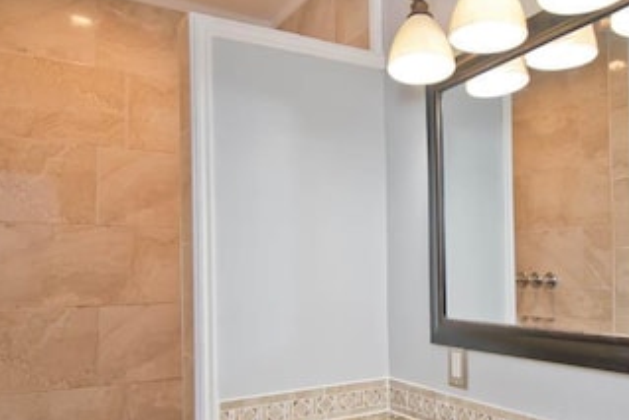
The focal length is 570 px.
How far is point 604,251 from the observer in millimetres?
1082

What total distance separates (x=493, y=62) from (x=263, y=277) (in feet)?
2.68

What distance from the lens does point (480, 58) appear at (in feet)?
4.66

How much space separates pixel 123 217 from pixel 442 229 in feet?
4.57

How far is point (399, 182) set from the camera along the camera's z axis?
5.65 ft

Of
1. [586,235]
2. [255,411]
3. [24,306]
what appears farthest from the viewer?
[24,306]

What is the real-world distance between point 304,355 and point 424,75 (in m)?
0.83

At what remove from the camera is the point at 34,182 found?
229 cm

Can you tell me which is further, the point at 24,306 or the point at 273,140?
the point at 24,306

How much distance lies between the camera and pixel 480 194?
1456 mm

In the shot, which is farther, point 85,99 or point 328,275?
point 85,99

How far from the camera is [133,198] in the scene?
95.3 inches

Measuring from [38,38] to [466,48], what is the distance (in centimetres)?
177

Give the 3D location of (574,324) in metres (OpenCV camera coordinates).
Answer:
(0.55, 0.24, 1.11)

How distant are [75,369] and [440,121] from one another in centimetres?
165

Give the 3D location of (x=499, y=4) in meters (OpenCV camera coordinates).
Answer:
(0.37, -0.40, 1.14)

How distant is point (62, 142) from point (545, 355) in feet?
6.34

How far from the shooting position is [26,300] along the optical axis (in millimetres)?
2222

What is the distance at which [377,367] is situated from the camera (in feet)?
5.59

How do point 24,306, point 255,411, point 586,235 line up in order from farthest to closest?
point 24,306 > point 255,411 > point 586,235

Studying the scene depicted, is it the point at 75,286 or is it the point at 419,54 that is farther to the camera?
the point at 75,286

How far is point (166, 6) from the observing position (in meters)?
2.56

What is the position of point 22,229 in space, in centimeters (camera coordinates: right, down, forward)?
(-104, 9, 225)
